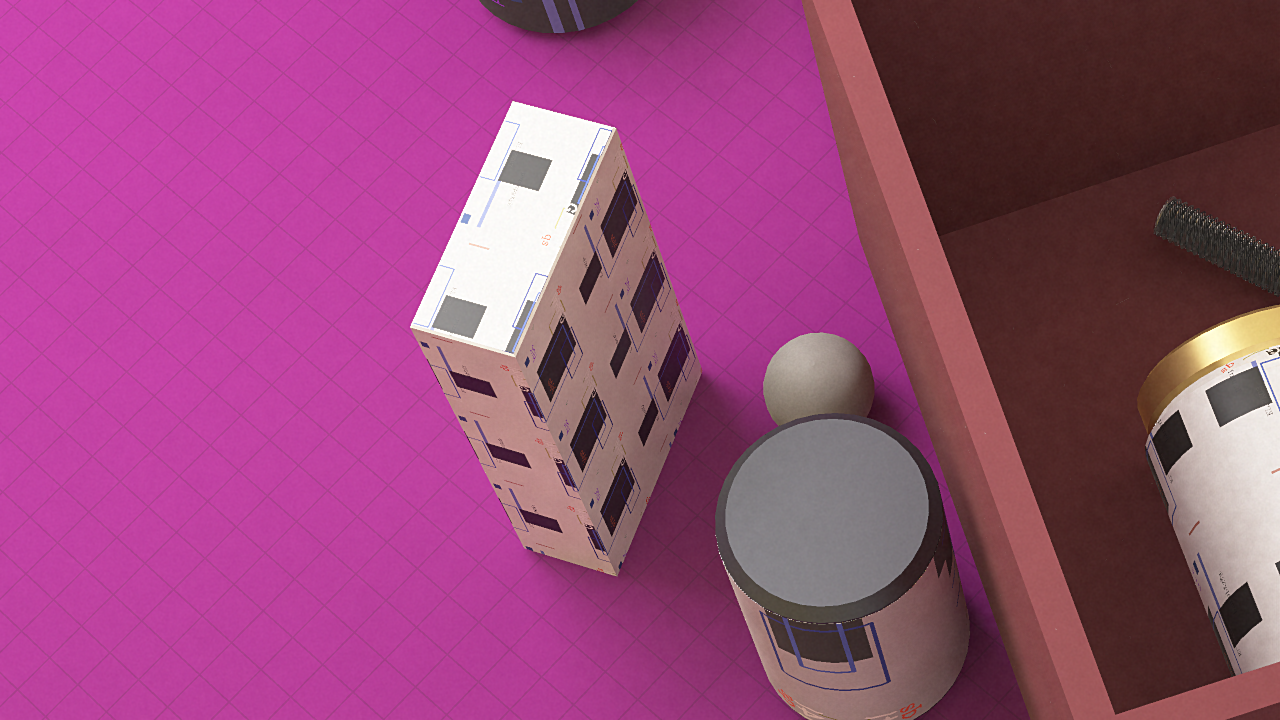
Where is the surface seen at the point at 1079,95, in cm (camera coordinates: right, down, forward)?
(15.5, -9.3, 117.6)

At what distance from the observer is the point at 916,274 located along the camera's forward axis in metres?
0.98

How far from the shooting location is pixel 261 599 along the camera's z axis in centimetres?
122.1

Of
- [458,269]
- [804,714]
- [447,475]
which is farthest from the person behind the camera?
[447,475]

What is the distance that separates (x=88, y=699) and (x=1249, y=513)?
0.43 m

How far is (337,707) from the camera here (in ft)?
3.92

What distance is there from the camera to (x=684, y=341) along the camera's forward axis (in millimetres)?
1200

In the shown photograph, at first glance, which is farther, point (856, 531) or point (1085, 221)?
point (1085, 221)

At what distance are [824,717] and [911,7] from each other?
24.4cm

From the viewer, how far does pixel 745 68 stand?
4.219 ft

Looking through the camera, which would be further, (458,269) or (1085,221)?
(1085,221)

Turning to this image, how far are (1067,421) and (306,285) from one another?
29.7 cm

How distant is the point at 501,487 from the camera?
3.805 feet

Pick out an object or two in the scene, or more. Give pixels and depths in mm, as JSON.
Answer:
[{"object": "can", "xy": [844, 569], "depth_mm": 1066}]

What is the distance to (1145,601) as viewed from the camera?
3.798 feet

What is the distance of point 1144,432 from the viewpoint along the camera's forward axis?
3.891 feet

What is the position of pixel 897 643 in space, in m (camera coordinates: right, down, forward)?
(0.084, 0.093, 1.091)

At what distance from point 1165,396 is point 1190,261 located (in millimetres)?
109
